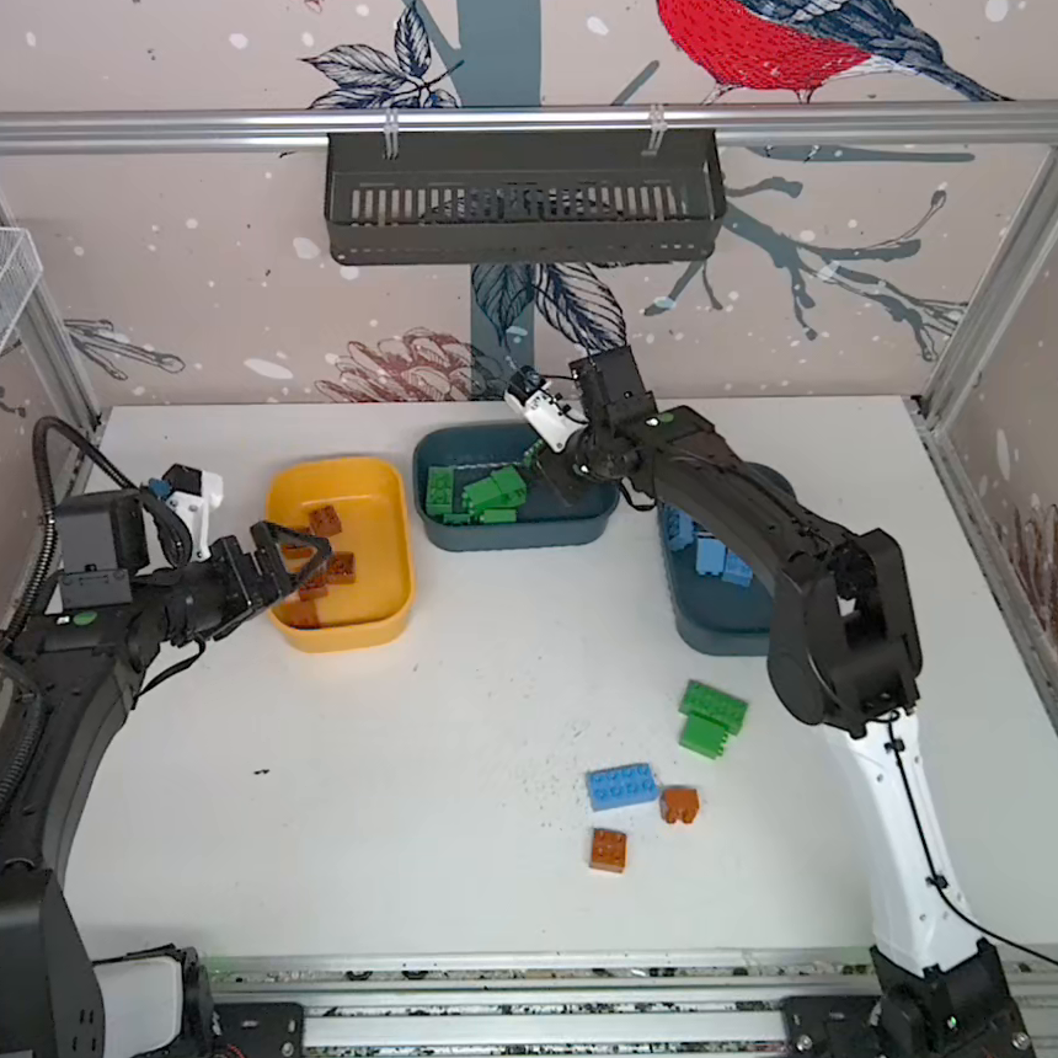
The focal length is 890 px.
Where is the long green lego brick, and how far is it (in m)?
(441, 479), 1.144 m
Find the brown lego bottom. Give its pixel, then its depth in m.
(609, 849), 0.840 m
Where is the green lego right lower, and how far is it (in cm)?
(701, 736), 92.6 cm
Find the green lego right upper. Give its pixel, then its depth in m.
(711, 704), 0.942 m
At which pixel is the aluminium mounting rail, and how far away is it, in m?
(522, 1040), 0.763 m
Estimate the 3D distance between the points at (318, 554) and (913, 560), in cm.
73.2
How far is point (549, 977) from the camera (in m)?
0.81
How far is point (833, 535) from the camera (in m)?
0.66
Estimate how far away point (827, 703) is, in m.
0.64
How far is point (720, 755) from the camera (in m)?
0.91
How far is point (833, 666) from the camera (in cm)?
64.0
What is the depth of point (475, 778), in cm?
90.9
